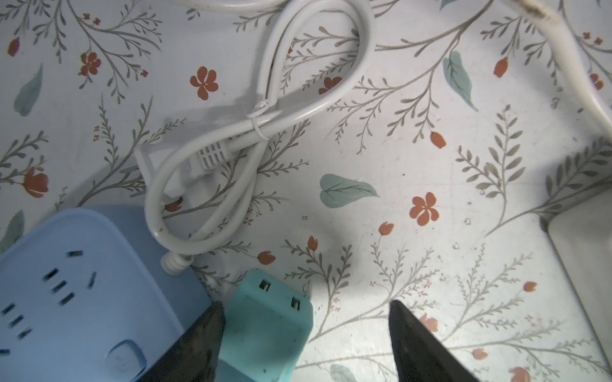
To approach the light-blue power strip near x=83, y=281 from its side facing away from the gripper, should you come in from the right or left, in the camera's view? Left.
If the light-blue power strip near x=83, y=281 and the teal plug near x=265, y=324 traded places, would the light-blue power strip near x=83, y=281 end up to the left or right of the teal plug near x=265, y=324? Right.
